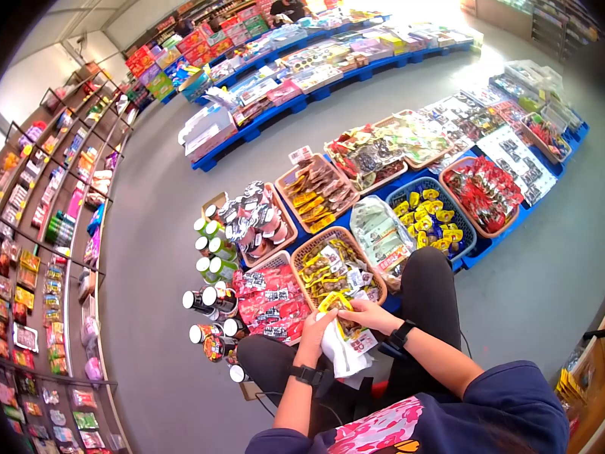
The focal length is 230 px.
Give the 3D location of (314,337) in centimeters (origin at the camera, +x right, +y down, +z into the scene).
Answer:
(2.2, 22.7, 44.3)

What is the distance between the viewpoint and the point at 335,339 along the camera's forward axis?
430 millimetres

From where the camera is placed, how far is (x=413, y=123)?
937 millimetres

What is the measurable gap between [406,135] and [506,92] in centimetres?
109.6

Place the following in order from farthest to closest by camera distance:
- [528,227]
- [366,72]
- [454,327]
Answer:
[366,72], [528,227], [454,327]

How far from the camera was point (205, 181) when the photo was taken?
1.59 m

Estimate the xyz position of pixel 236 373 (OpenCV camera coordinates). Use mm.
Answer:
(-251, 528, 702)

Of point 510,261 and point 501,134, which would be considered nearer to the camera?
point 510,261

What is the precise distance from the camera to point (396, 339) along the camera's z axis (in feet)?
1.30

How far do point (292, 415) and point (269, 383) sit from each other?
128mm

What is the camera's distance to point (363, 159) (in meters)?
0.89

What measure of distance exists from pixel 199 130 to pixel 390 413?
6.129 ft

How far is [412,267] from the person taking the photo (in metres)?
0.48

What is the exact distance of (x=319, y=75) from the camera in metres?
1.40

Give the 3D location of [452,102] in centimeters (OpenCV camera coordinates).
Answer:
(87.7, -77.1, 103.3)

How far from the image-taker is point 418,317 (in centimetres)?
42.3

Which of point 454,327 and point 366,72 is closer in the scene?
point 454,327

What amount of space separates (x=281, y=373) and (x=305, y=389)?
0.292 feet

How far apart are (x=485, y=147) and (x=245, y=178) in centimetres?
139.4

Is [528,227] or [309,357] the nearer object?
[309,357]

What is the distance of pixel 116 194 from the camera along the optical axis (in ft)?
7.86

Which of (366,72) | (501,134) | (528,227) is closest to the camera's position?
(528,227)

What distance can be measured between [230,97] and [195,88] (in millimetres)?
1121
